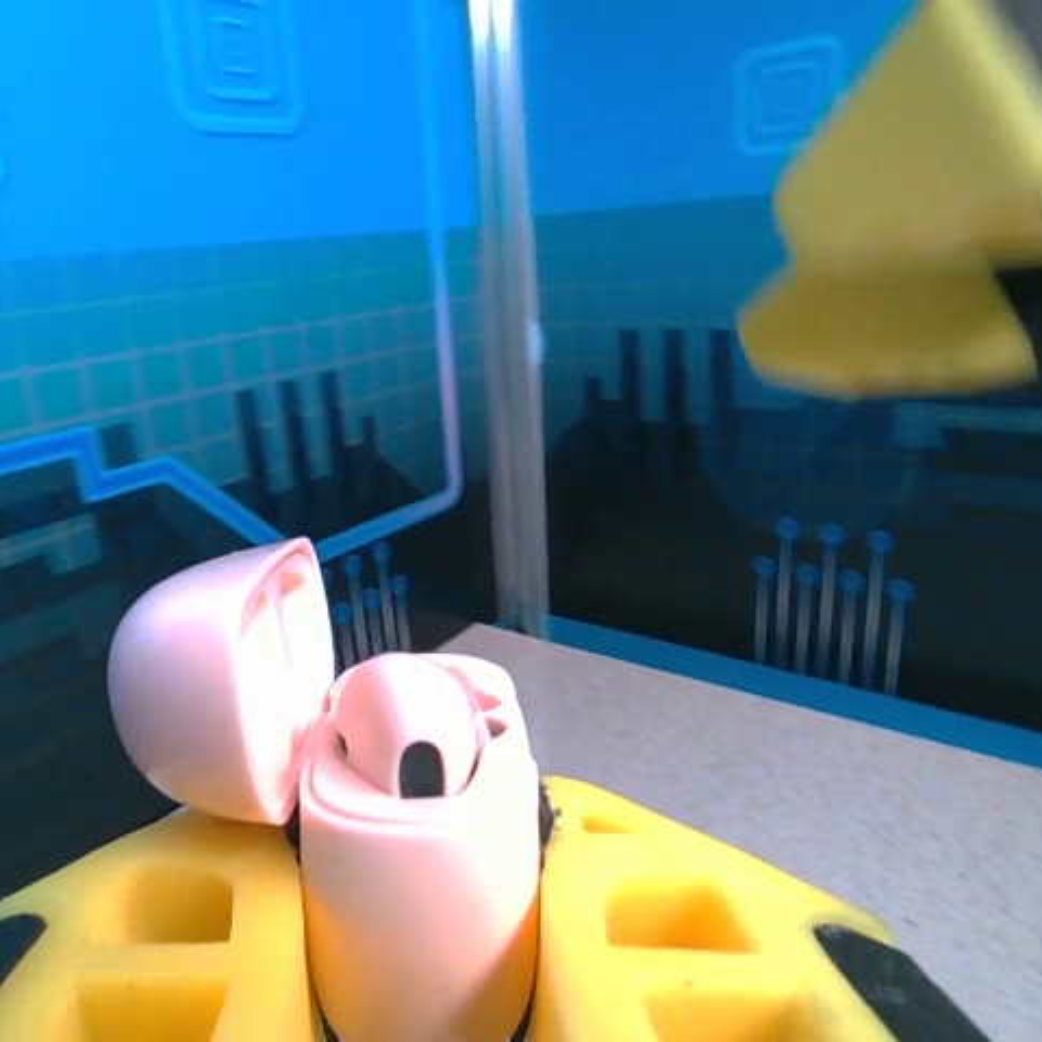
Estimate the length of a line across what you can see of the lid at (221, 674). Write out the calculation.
True size ~ 2.3 cm
Endpoints: (221, 558), (221, 815)
Size in pixels = 815 - 558 = 257 px
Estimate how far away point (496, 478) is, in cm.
88.3
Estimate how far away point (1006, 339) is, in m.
0.184
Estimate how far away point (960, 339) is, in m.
0.187
